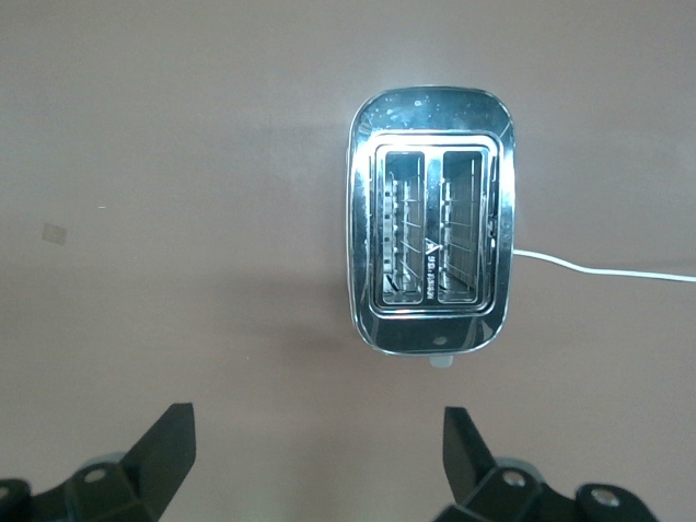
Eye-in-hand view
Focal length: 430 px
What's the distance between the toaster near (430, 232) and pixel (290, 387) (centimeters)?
33.4
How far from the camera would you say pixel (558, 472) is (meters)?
0.628
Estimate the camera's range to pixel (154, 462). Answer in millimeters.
120
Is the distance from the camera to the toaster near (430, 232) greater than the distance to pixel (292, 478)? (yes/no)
no
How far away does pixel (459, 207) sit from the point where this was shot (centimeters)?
46.0
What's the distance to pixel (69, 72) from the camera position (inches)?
21.0
